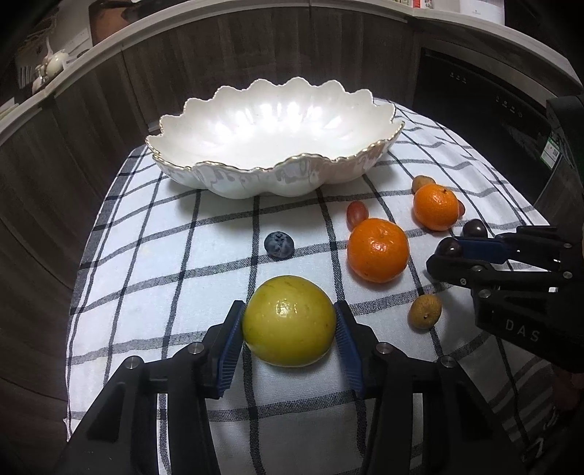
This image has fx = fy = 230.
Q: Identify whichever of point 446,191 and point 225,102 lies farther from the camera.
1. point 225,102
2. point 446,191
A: 1. point 225,102
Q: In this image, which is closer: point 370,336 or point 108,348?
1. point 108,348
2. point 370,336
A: 2. point 370,336
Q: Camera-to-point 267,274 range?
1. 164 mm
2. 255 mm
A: 1. 164 mm
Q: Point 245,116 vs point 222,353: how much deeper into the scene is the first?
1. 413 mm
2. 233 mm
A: 2. 233 mm
